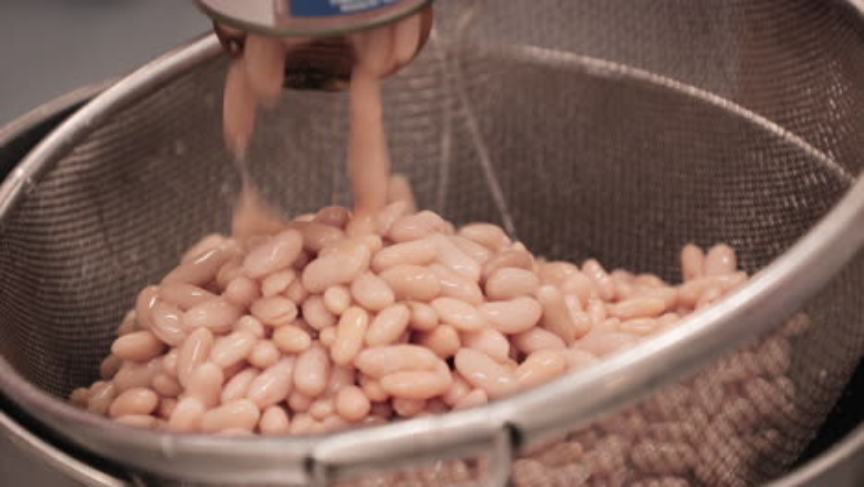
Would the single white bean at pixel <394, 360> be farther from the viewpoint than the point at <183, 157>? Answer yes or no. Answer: No.
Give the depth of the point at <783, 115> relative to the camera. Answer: Around 42.9 centimetres.
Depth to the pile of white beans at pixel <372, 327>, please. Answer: Around 36.5 centimetres.
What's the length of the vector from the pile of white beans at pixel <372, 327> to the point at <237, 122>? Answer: Around 6.0 centimetres.
